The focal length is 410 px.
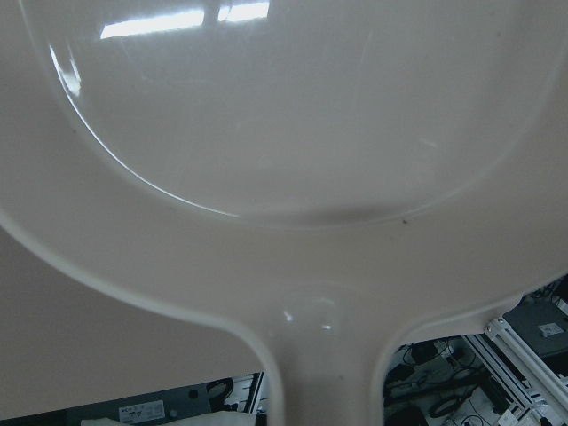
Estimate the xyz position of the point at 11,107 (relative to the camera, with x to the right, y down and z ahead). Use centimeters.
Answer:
(-9.8, -3.8, 14.7)

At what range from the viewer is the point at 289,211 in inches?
6.84

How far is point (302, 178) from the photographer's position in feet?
0.567

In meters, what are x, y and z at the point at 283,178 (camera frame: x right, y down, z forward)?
(0.000, -0.015, 0.172)

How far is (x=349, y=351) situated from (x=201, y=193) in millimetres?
87

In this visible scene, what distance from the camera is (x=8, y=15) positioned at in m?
0.147

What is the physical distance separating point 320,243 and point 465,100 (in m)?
0.086

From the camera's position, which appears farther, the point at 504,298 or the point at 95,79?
the point at 95,79

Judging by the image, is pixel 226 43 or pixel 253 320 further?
pixel 226 43

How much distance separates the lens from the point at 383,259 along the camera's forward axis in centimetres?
15.8

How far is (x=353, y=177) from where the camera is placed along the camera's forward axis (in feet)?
0.574

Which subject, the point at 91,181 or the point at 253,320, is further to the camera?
the point at 91,181

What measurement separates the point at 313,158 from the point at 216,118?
42mm

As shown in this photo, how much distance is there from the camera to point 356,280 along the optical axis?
148mm

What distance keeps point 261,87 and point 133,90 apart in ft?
0.163

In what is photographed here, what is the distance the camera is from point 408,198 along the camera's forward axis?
179mm

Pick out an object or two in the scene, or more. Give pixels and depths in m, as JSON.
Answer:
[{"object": "beige dustpan", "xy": [284, 134], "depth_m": 0.169}]

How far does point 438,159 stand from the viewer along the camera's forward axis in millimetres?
177
